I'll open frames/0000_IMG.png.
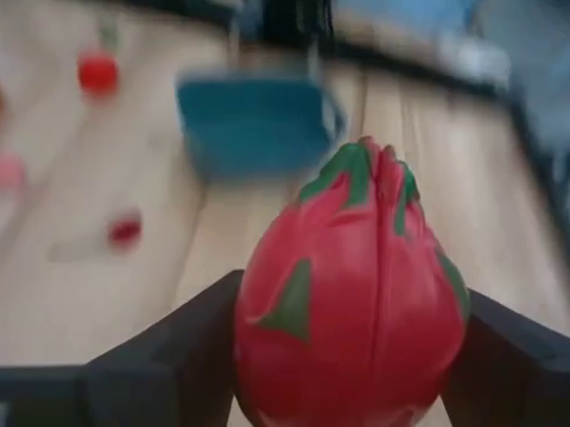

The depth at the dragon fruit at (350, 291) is 7 cm.
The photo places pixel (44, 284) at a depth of 28 cm.
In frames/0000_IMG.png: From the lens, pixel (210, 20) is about 51 cm away.
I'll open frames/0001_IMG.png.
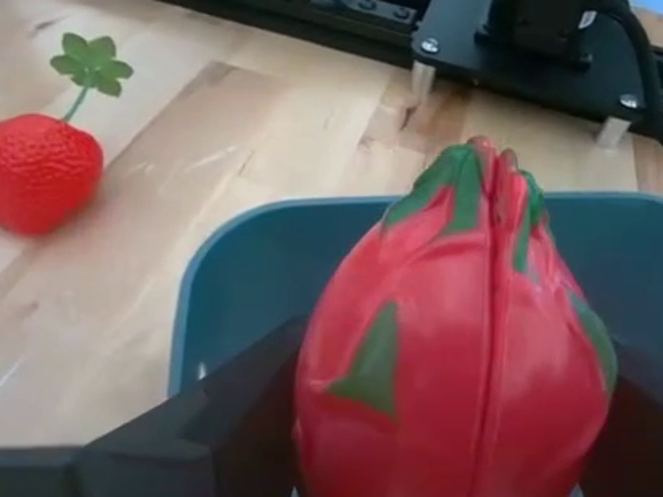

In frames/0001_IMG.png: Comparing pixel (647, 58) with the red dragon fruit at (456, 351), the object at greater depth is pixel (647, 58).
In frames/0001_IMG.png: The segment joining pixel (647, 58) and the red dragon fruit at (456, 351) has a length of 26 cm.
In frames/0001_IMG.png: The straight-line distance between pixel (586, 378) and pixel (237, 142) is 20 cm.
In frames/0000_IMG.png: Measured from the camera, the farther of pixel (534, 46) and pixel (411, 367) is pixel (534, 46).
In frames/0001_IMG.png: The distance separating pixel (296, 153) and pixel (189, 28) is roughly 12 cm.
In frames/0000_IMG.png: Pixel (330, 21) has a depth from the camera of 55 cm.
